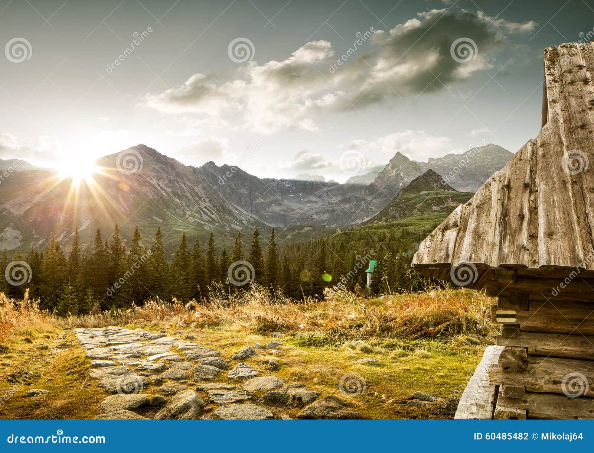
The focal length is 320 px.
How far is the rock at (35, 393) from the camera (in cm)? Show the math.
Endpoints: (25, 393), (49, 392)
True span ≈ 30.1 cm
Span in pixels = √((49 − 25)² + (393 − 392)²) = 24 px
Distance from the camera = focal length × true span ÷ span in pixels = 320 × 30.1 ÷ 24 = 401.3 cm
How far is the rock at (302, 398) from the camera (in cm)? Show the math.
Endpoints: (287, 393), (320, 393)
True span ≈ 42.6 cm
Span in pixels = 320 − 287 = 33 px
Distance from the camera = focal length × true span ÷ span in pixels = 320 × 42.6 ÷ 33 = 413.1 cm
